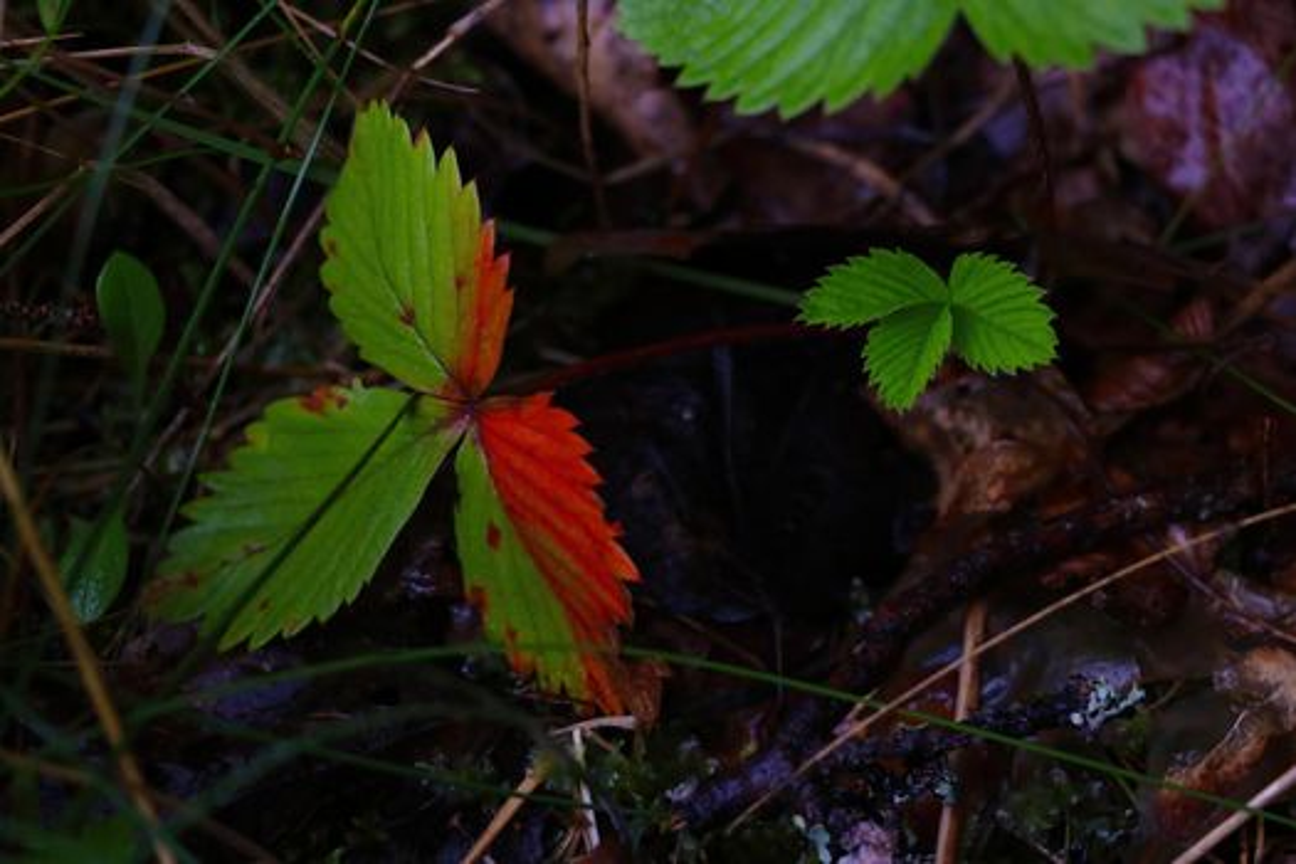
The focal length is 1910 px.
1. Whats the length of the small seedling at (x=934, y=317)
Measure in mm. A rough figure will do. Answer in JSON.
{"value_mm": 29}
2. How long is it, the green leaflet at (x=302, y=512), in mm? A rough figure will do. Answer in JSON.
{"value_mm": 41}
